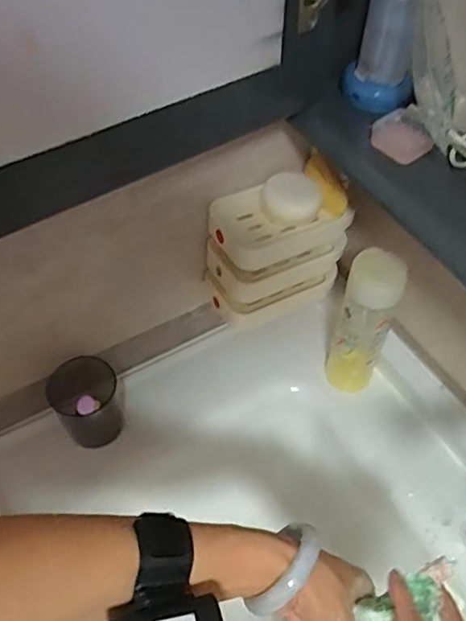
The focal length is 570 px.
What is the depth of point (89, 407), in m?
0.601
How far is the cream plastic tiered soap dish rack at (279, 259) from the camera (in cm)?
64.4
